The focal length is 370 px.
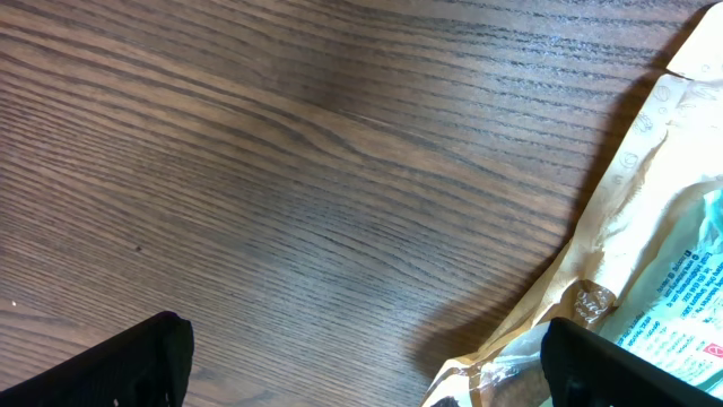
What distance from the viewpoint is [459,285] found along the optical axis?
0.560ft

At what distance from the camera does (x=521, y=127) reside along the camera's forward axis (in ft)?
0.470

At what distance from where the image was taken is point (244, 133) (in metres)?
0.159

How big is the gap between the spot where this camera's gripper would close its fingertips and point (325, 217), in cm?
7.9

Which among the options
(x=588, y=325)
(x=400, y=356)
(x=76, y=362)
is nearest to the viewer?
(x=76, y=362)

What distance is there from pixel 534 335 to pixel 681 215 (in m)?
0.075

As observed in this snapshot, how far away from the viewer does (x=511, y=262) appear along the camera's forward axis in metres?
0.163

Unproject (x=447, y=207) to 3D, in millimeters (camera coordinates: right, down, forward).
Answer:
(37, 1, 158)

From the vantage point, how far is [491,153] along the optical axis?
0.486 ft

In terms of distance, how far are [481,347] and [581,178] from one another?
0.301ft

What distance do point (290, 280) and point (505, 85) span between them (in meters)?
0.130

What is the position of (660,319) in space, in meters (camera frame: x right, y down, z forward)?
(0.100, 0.039, 0.123)

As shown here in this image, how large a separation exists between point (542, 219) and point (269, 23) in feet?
0.449

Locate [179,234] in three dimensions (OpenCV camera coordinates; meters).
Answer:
(-0.091, 0.015, 0.181)

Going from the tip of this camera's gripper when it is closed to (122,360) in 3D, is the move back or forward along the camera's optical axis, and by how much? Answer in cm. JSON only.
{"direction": "back", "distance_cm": 2.3}

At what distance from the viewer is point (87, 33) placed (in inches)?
6.00

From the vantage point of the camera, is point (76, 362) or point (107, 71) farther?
point (107, 71)

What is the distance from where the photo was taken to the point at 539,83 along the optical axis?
137mm

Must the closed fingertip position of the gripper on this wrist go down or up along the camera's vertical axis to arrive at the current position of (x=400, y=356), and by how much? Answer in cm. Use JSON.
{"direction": "down", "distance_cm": 4.5}

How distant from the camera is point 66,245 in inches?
7.59

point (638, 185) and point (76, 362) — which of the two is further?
point (638, 185)

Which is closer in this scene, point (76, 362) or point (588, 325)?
point (76, 362)

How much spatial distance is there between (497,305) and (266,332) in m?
0.119

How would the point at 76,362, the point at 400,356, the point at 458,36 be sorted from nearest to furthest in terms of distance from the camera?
the point at 76,362 < the point at 458,36 < the point at 400,356

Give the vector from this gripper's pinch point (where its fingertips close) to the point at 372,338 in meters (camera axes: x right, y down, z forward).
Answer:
(0.006, 0.035, 0.092)

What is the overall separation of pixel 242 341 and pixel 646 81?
0.218m

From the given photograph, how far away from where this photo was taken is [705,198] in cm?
12.3
